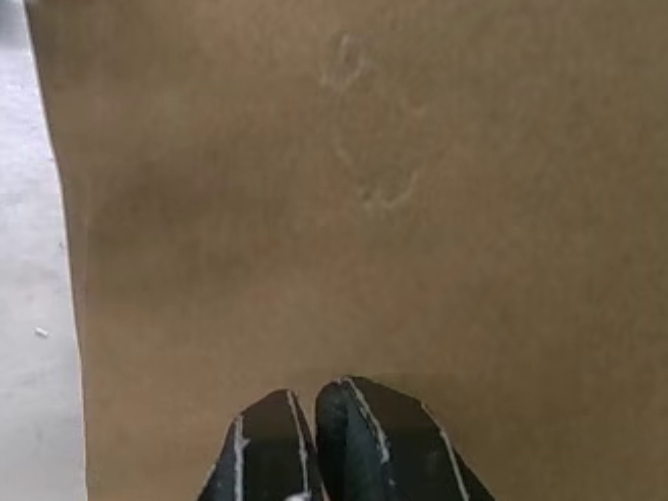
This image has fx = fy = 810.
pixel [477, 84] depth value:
0.084 m
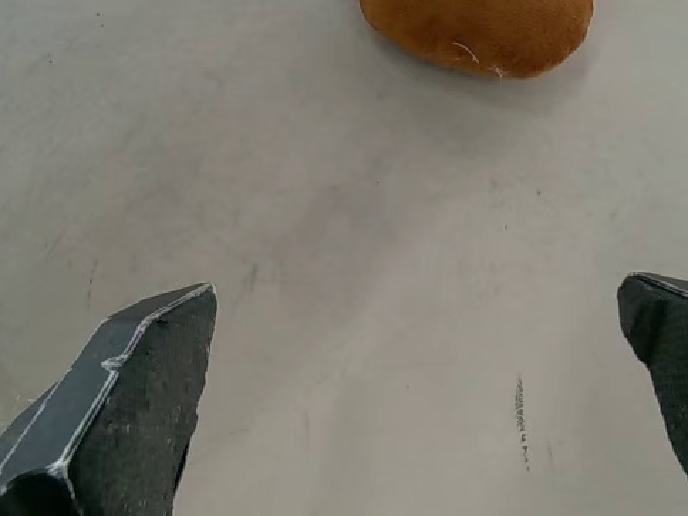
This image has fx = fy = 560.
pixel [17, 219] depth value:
0.186 m
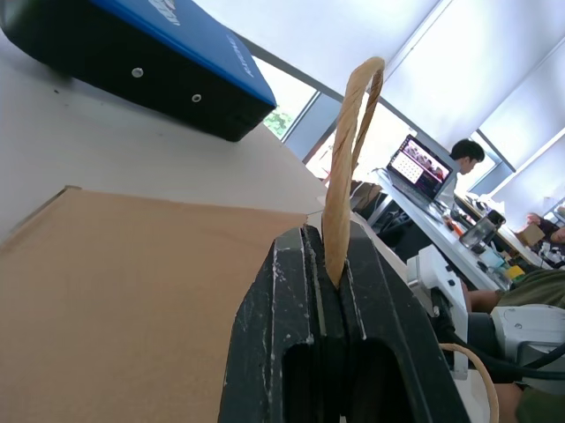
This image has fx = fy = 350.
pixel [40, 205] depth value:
0.255 m
